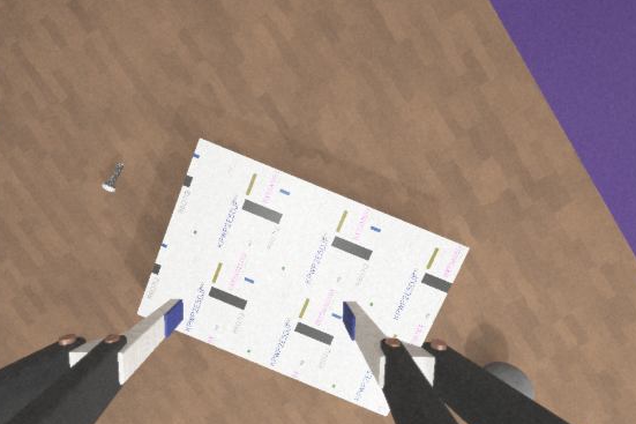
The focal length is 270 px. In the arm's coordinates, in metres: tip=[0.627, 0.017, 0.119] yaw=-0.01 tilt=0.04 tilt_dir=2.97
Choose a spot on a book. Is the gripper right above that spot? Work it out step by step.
Book: pixel (294, 272)
Going straight down, the gripper lands at: (276, 264)
Gap right in the picture: about 0.016 m
Gap up in the picture: about -0.006 m
Picture right, in the arm's axes = (cos(yaw), sin(yaw)) = (cos(-0.01), sin(-0.01)) = (1.000, -0.010)
Picture up, in the arm's axes = (-sin(yaw), cos(yaw)) = (0.010, 1.000)
Move = gap right * picture right + gap up * picture up = 0.016 * (1.000, -0.010) + (-0.006) * (0.010, 1.000) = (0.016, -0.006) m
New position = tip + move = (0.627, 0.017) + (0.016, -0.006) = (0.643, 0.011) m
Distance to move = sqrt(0.016^2 + (-0.006)^2) = 0.017 m
Lined up (within 0.02 m)? 0.017 < 0.02, so yes
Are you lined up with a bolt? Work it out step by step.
Bolt: pixel (113, 179)
Going straight down, the gripper lands at: (276, 264)
Gap right in the picture: about -0.160 m
Gap up in the picture: about 0.074 m
Picture right, in the arm's axes = (cos(yaw), sin(yaw)) = (cos(-0.01), sin(-0.01)) = (1.000, -0.010)
Picture up, in the arm's axes = (-sin(yaw), cos(yaw)) = (0.010, 1.000)
Move = gap right * picture right + gap up * picture up = -0.160 * (1.000, -0.010) + 0.074 * (0.010, 1.000) = (-0.159, 0.076) m
New position = tip + move = (0.627, 0.017) + (-0.159, 0.076) = (0.468, 0.093) m
Distance to move = sqrt((-0.159)^2 + 0.076^2) = 0.176 m
Lined up (within 0.02 m)? 0.176 >= 0.02, so no
